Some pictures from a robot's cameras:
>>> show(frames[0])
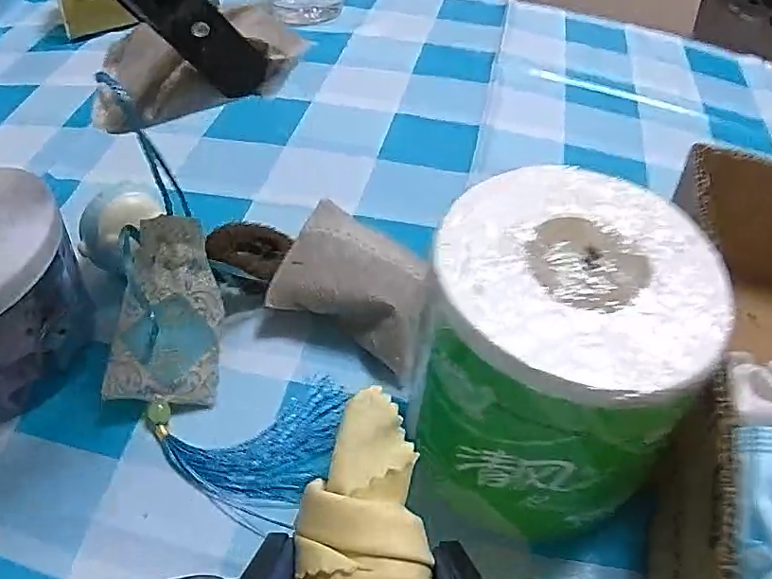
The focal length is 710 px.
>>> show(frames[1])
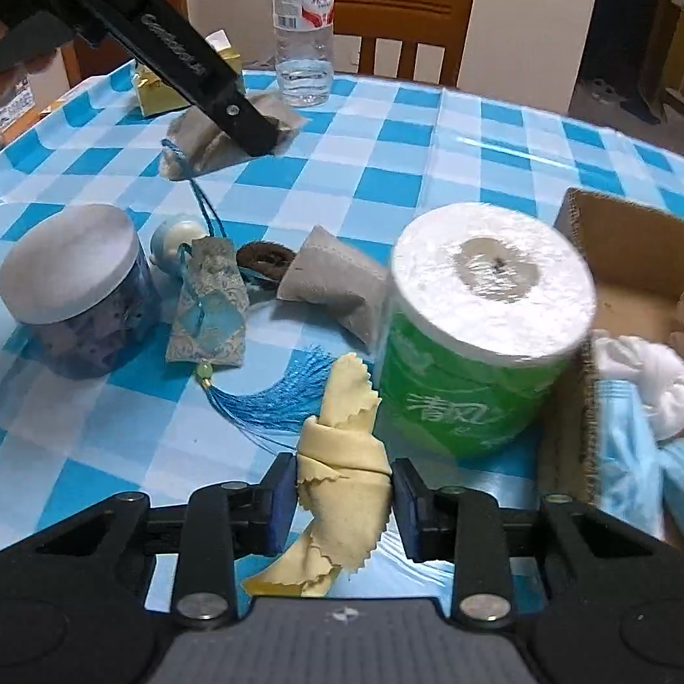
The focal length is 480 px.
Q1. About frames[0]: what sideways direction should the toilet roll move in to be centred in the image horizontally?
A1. left

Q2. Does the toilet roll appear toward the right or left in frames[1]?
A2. right

